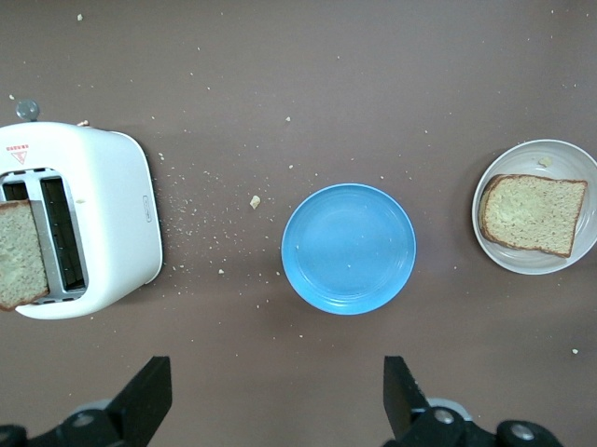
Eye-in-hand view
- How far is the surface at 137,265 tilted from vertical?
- Approx. 0°
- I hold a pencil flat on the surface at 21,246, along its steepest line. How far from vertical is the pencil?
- Approx. 3°
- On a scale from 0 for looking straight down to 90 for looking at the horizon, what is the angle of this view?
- Approx. 8°
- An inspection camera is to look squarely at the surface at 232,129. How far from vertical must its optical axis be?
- Approx. 0°
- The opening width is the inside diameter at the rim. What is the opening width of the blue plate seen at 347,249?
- Approx. 18 cm
